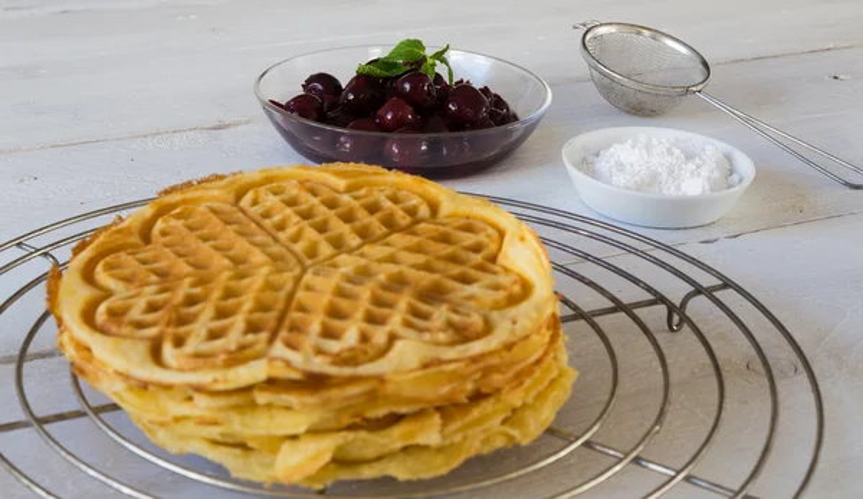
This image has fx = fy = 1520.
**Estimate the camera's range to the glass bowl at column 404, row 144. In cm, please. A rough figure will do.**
80 centimeters

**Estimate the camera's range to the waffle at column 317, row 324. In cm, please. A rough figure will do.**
59 centimeters

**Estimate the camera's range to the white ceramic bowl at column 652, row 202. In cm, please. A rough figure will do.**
78 centimeters

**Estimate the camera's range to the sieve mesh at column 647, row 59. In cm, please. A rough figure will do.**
99 centimeters

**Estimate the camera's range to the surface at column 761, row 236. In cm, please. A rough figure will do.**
79 centimeters

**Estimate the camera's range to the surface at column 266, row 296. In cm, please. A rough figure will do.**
61 centimeters

